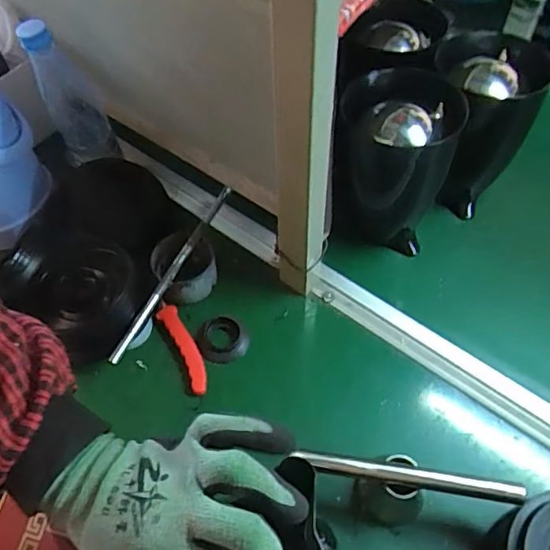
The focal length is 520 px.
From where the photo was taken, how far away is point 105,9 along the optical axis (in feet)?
1.84

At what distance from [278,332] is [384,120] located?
264 millimetres

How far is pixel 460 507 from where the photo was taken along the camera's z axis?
0.49 meters

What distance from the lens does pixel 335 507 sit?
49.8cm

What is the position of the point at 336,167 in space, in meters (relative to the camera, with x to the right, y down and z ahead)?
(0.073, -0.126, 0.616)

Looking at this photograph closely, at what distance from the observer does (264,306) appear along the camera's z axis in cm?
62.6

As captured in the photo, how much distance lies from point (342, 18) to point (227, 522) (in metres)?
0.35

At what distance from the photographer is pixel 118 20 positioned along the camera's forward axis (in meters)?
0.57

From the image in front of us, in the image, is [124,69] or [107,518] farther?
[124,69]

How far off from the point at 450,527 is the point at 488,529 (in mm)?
34

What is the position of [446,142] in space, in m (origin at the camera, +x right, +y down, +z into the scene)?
(0.171, -0.133, 0.525)

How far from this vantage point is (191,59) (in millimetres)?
553

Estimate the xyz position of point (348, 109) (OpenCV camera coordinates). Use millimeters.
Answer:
(79, -178, 565)

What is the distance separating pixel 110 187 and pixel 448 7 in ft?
2.58

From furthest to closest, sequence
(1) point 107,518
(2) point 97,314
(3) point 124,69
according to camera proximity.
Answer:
1. (3) point 124,69
2. (2) point 97,314
3. (1) point 107,518

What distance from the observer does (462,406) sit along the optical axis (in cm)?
57.0

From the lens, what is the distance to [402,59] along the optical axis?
601mm

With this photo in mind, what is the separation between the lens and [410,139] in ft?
1.85

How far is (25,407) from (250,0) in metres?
0.35

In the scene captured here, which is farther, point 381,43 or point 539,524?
point 381,43

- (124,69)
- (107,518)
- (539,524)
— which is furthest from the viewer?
(124,69)

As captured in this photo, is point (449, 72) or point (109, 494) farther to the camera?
point (449, 72)

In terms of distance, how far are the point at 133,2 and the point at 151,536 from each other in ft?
1.57
